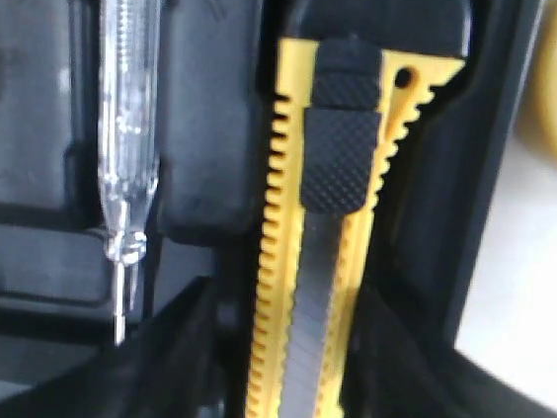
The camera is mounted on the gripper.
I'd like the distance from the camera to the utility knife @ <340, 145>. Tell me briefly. 100 mm from the camera.
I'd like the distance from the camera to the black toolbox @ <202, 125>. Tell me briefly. 106 mm from the camera.
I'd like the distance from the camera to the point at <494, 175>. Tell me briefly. 104 mm from the camera.
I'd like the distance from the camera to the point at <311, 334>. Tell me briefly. 118 mm from the camera.
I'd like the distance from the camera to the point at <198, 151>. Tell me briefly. 108 mm from the camera.
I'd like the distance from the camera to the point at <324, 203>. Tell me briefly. 104 mm from the camera.
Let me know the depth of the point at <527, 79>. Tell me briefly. About 110 mm from the camera.
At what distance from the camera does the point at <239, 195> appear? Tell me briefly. Roughly 110 mm.
